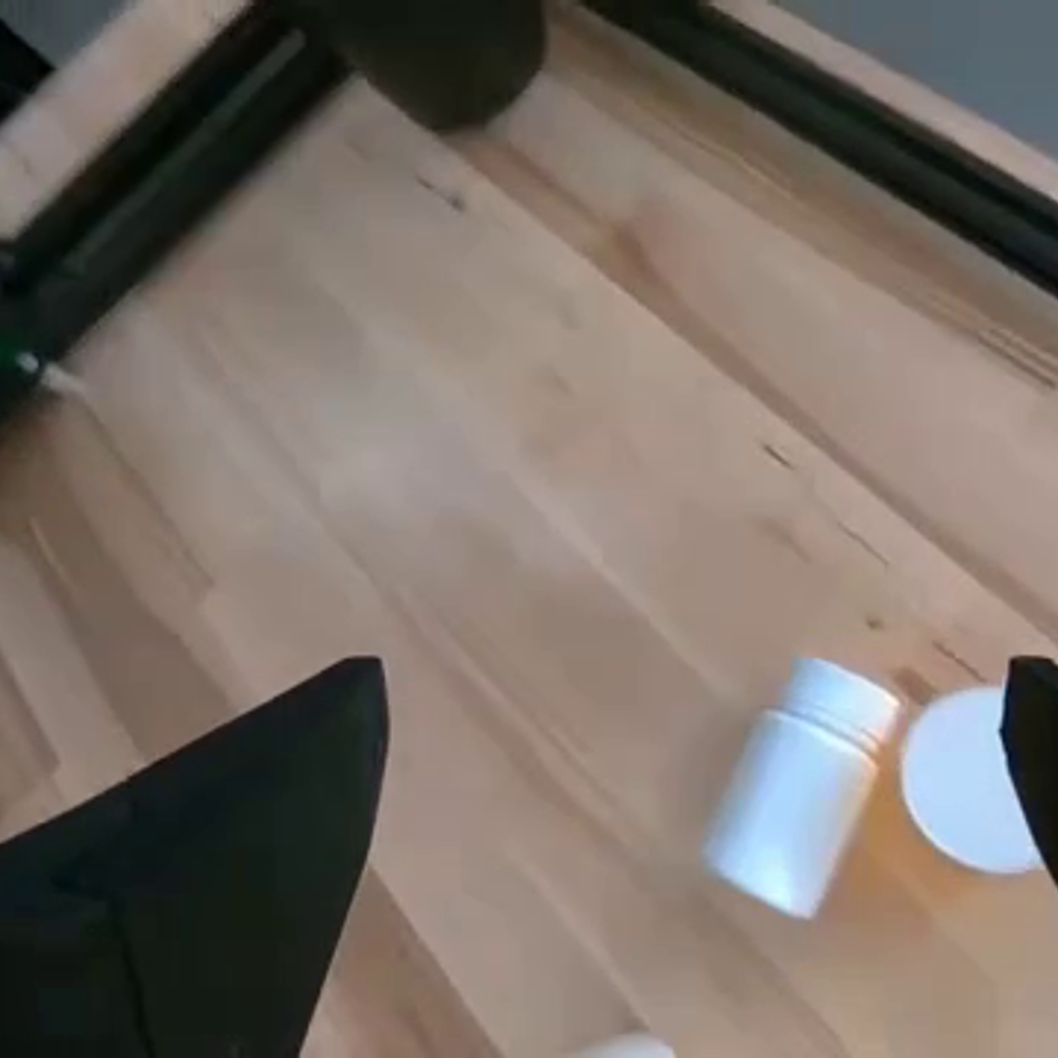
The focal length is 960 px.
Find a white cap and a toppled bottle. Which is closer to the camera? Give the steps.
White cap: pixel (974, 777), depth ≈ 23.6 cm
Toppled bottle: pixel (803, 780), depth ≈ 27.5 cm
Depths: 23.6 < 27.5
Closer to the camera: white cap
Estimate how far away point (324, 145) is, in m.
0.478
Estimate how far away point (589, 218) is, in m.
0.412
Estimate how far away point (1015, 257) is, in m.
0.341
